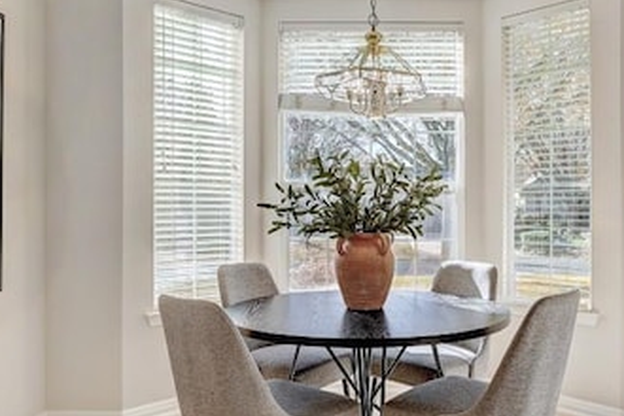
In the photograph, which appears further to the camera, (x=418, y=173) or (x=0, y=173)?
(x=418, y=173)

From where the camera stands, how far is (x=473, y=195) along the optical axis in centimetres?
371

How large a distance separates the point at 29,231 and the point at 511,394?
2.56 meters

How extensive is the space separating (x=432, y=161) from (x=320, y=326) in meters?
2.07

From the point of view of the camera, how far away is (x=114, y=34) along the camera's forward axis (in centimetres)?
333

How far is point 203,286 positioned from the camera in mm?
3590

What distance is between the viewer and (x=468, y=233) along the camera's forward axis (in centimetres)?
370

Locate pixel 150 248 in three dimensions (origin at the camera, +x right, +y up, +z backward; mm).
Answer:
(-884, -230, -3388)

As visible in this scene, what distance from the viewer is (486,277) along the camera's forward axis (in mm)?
2767

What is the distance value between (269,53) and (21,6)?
138 centimetres

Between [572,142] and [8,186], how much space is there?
300 centimetres

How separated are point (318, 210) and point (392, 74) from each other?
659mm

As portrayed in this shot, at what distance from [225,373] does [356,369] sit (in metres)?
0.70

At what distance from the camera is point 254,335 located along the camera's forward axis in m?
1.94

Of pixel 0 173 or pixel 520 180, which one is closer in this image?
pixel 0 173

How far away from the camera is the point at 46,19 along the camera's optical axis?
10.9ft

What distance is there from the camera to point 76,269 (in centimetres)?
332

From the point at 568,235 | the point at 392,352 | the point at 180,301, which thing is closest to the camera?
the point at 180,301

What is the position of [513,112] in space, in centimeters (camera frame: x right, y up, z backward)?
(128, 60, -358)

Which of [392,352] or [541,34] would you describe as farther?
[541,34]

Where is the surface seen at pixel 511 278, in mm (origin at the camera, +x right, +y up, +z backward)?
(1264, -448, -3550)

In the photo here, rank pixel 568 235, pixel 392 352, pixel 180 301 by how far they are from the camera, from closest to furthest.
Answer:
pixel 180 301, pixel 392 352, pixel 568 235

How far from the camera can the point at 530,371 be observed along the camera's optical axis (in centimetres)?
172
